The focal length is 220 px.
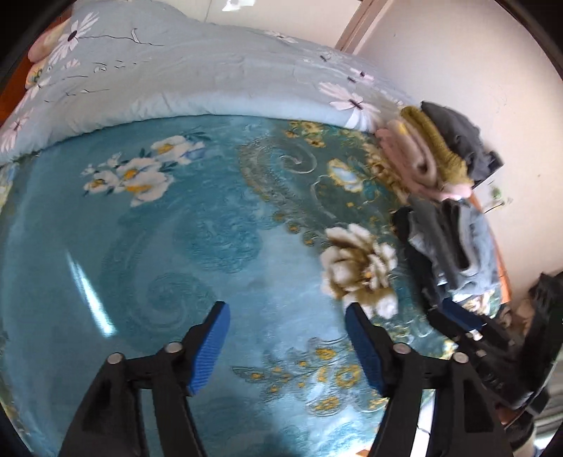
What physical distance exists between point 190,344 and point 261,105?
44.9 cm

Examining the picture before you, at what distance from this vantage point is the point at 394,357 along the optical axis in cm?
7.1

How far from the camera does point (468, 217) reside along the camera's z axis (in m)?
0.271

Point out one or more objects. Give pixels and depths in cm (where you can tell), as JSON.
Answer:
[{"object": "sweatshirt", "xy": [454, 243], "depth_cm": 27.2}, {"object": "white wall", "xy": [475, 70]}]

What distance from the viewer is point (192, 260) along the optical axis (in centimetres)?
24.9

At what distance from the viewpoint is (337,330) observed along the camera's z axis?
0.872 feet

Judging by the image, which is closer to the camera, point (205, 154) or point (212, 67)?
point (205, 154)

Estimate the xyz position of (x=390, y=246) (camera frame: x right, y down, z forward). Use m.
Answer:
(0.190, 0.001, 0.359)

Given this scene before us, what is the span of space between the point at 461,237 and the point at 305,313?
27.3 cm

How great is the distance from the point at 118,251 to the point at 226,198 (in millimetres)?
171

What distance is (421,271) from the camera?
1.055 ft

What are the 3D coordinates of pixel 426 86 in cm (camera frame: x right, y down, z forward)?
(122.8, -138.5, 118.8)

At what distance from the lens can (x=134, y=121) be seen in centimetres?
30.7

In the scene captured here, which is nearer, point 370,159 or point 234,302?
point 234,302

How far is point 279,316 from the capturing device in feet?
0.830

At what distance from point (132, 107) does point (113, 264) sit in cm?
30.8

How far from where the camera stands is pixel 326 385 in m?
0.232
